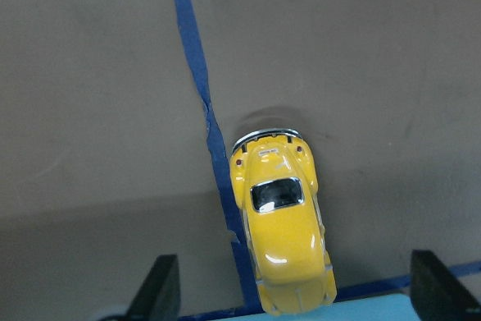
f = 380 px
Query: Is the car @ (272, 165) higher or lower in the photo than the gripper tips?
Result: Higher.
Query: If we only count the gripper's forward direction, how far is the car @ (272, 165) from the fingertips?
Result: Approximately 47 mm.
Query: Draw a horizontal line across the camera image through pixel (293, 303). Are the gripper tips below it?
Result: No.
